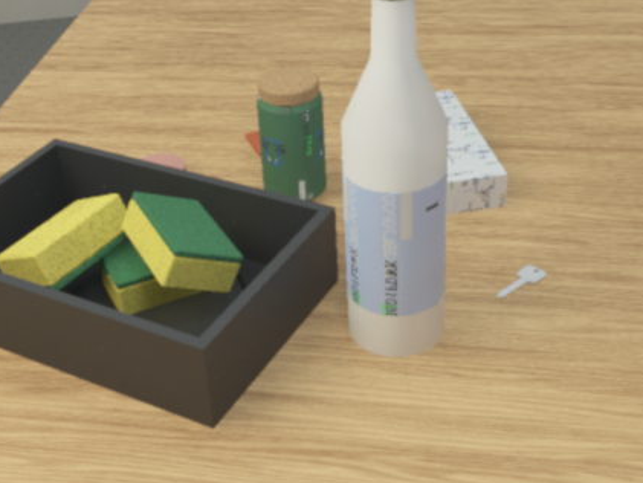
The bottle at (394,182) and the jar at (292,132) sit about 0.247 metres from each other.
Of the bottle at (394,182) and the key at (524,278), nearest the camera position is the bottle.
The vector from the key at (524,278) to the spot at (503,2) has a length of 0.614 metres.
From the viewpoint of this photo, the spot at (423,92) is 0.747 metres away.
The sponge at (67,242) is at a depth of 0.874 metres.
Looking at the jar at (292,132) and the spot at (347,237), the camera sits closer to the spot at (347,237).
